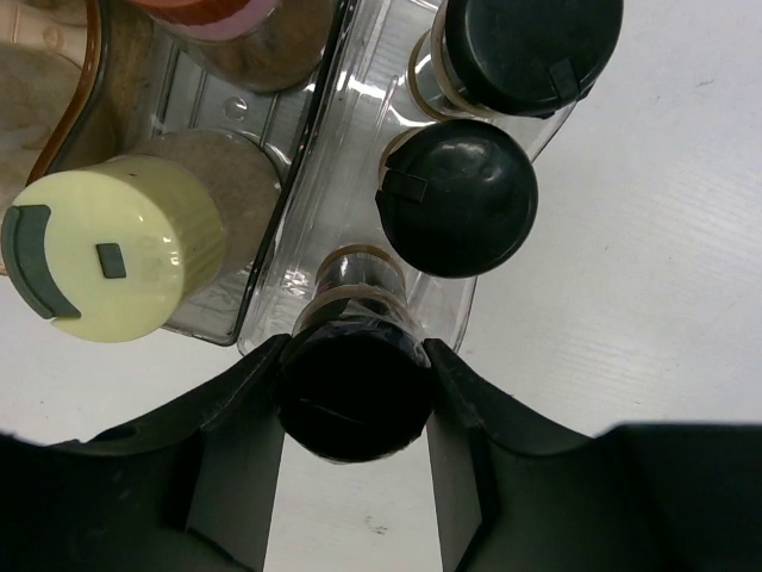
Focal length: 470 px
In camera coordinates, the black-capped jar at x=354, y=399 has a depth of 11.5 cm.
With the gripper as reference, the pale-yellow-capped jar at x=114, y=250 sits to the left.
